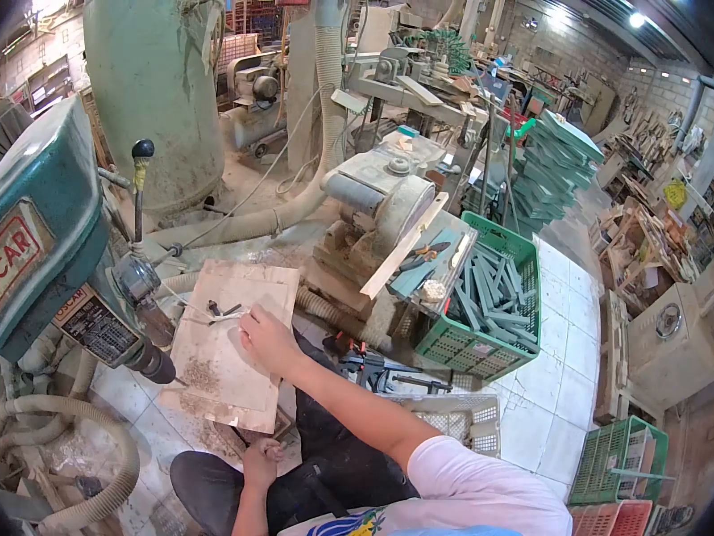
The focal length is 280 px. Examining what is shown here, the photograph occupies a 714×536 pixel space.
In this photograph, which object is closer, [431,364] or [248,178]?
[431,364]

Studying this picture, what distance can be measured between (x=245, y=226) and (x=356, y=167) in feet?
2.33

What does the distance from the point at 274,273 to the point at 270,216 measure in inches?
28.83

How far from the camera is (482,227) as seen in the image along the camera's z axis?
1.22 meters

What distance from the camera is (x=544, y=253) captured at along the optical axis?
1.52 metres

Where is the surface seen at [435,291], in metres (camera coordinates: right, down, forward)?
(0.166, 0.049, 0.566)

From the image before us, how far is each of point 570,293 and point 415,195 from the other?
1.51 meters

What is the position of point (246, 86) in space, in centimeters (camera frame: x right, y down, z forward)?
(-72.7, -120.8, 142.6)

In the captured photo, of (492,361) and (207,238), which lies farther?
(207,238)

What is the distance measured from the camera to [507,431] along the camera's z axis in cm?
85.6

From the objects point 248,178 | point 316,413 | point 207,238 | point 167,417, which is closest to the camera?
point 316,413

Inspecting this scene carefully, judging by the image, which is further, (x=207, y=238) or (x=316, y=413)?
(x=207, y=238)

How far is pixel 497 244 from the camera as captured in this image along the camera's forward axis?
124.6 centimetres

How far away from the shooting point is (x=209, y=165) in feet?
3.63

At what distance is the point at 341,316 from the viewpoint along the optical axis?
107.5 centimetres

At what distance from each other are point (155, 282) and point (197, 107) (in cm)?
101.6

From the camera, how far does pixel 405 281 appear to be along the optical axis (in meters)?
0.58

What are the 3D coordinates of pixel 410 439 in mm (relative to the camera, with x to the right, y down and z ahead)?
(79, 253, 345)

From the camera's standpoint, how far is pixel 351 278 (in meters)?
0.89

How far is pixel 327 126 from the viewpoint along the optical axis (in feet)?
3.87

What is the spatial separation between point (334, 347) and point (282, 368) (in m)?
0.57

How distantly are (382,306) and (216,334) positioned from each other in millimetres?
753

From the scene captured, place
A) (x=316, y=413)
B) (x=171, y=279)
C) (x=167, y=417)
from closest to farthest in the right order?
(x=316, y=413) < (x=167, y=417) < (x=171, y=279)
